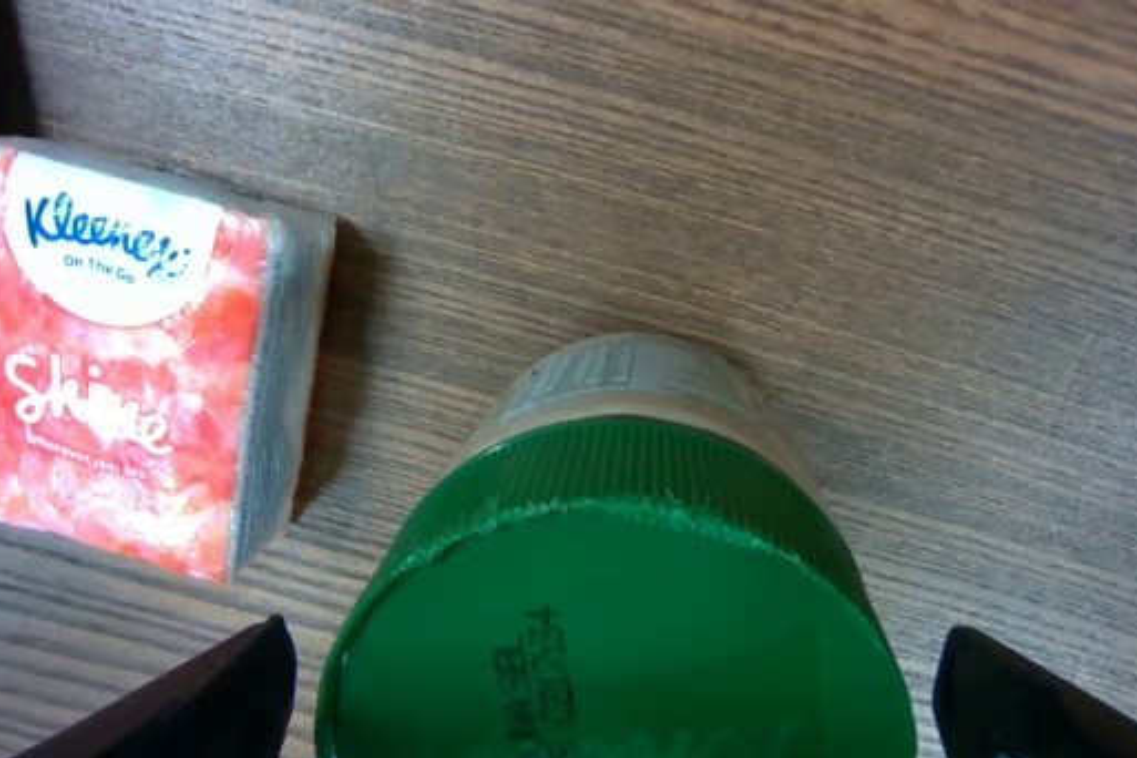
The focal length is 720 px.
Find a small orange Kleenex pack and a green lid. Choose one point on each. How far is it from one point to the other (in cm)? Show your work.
Small orange Kleenex pack: at (136, 357), depth ≈ 12.7 cm
Green lid: at (610, 652), depth ≈ 7.4 cm
Gap in the image plane ≈ 9.1 cm
Depth gap = 12.7 - 7.4 = 5.3 cm
Total distance = √(gap in the image plane² + depth gap²) = √(9.1² + 5.3²) = 10.5 cm
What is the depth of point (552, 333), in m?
0.150
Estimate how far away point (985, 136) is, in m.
0.134
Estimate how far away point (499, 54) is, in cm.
13.5
